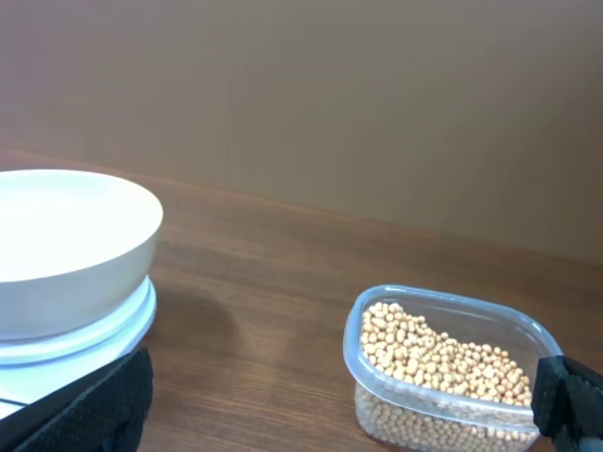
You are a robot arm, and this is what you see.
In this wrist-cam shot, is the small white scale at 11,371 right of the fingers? no
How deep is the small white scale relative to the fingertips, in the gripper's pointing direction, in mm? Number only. 125
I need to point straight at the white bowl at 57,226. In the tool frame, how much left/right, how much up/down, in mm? left: 261, down: 78
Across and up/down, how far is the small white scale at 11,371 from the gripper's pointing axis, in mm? left: 220, down: 123
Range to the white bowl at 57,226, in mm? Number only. 357
